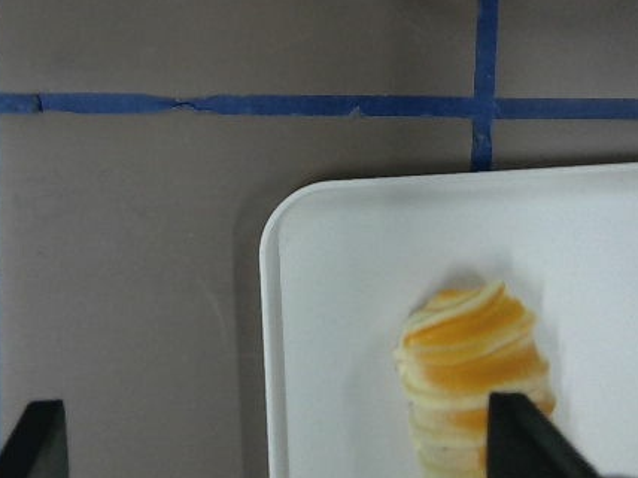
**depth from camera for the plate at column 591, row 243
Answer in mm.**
338

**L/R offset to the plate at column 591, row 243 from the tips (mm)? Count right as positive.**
169

